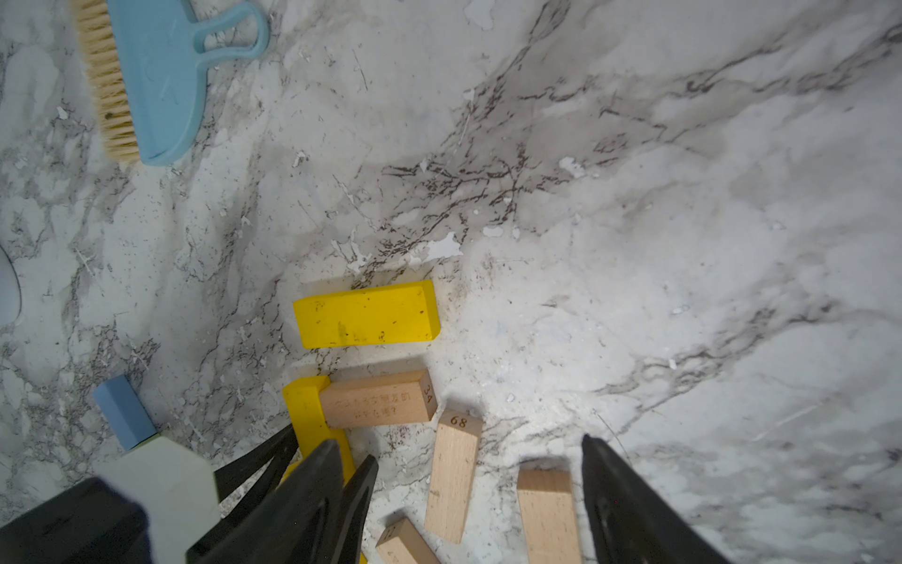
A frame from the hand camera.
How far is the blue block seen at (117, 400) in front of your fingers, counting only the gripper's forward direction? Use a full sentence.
The fingertips would come level with the blue block seen at (117, 400) after a forward move of 142 mm.
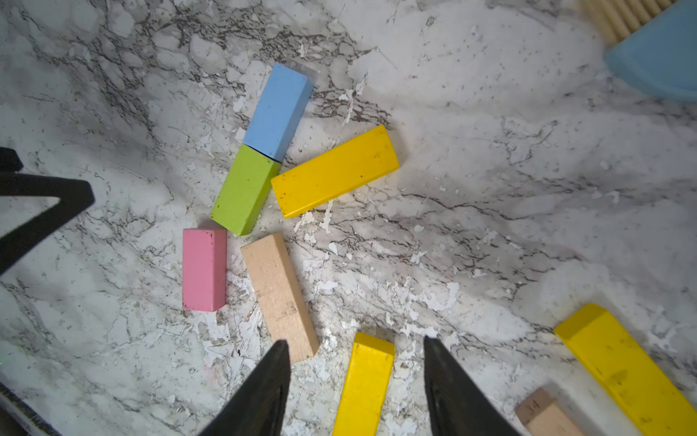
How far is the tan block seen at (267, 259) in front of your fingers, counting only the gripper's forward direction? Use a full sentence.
The fingertips would come level with the tan block seen at (267, 259) after a forward move of 88 mm.
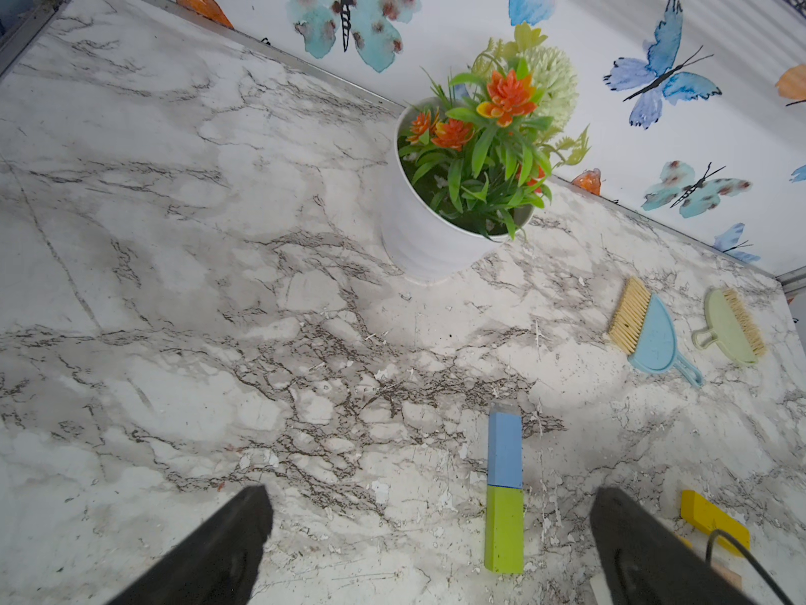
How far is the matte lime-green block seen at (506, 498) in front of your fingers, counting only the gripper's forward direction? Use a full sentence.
The fingertips would come level with the matte lime-green block seen at (506, 498) after a forward move of 134 mm.
